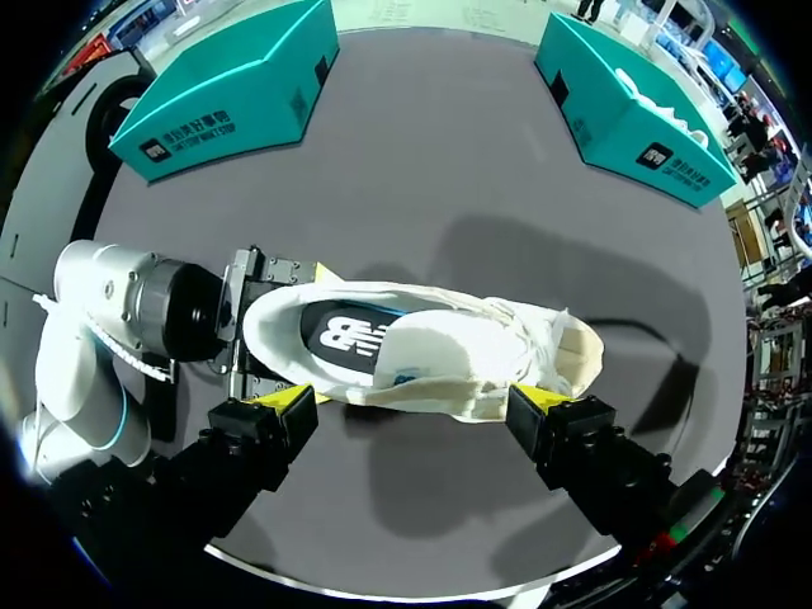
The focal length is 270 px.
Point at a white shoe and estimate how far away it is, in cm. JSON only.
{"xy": [390, 345], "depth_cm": 14.5}
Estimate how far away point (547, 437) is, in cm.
7.1
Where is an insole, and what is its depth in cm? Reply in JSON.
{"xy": [343, 333], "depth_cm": 20.9}
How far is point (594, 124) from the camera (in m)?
0.247
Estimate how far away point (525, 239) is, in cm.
27.1
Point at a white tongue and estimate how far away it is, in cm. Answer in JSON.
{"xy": [429, 343], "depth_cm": 14.9}
